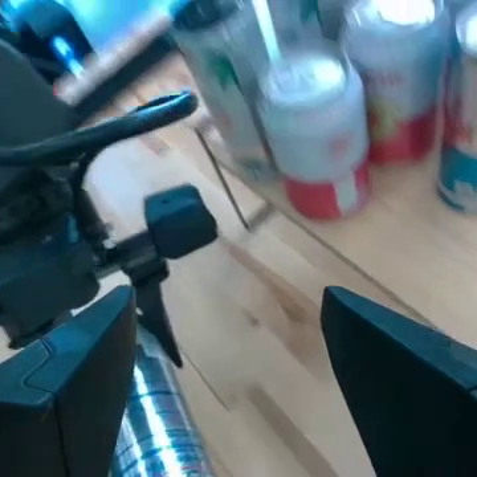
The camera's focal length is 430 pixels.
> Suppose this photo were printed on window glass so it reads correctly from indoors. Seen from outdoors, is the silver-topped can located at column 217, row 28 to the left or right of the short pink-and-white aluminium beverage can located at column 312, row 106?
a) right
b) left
a
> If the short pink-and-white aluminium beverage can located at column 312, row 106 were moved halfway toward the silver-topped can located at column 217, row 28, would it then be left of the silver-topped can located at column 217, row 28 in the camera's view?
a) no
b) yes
a
